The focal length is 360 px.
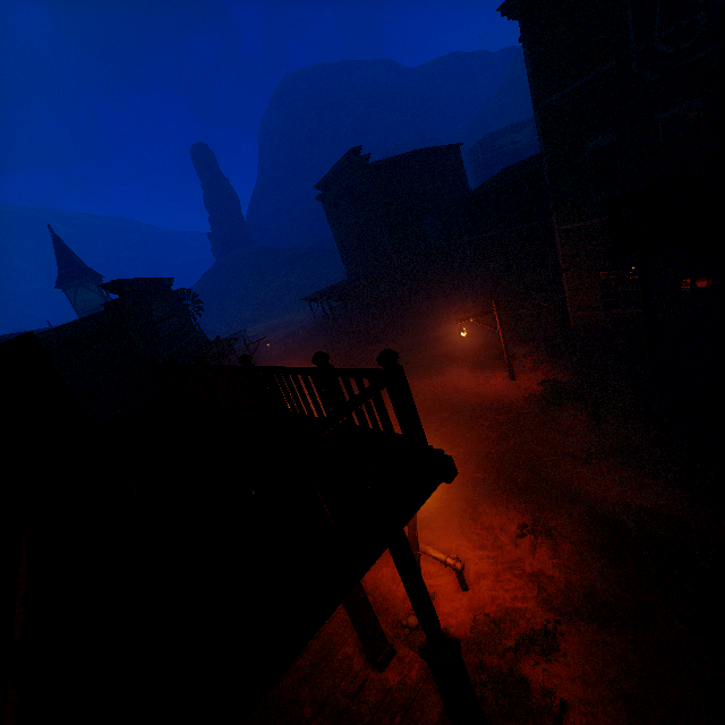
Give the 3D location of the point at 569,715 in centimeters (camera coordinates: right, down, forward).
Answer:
(290, 495, 509)

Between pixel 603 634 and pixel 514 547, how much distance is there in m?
2.06

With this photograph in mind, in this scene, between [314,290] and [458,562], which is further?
[314,290]

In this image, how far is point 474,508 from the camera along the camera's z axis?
358 inches

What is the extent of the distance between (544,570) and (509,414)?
599 cm

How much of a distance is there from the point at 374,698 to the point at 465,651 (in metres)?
1.86

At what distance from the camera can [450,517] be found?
911cm

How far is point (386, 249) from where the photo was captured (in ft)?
87.6

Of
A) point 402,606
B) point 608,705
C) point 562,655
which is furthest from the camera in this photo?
point 402,606

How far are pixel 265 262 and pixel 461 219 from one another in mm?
60603

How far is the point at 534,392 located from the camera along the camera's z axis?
42.9 feet

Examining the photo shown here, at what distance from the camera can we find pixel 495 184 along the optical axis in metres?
18.7

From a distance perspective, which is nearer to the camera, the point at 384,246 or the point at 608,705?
the point at 608,705

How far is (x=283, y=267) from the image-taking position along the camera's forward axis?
229 ft

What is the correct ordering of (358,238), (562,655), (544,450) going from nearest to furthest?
(562,655) → (544,450) → (358,238)

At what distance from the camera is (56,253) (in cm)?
3994

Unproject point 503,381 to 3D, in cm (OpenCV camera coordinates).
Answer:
(572, 76, 1470)

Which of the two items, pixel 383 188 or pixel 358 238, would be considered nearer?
pixel 383 188

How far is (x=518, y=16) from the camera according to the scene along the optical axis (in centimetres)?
1129

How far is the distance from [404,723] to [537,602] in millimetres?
3205

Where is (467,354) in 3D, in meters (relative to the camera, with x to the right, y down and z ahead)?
(5.40, -0.44, 18.67)

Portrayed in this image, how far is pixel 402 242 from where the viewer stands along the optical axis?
87.1ft

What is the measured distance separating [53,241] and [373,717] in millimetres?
52186
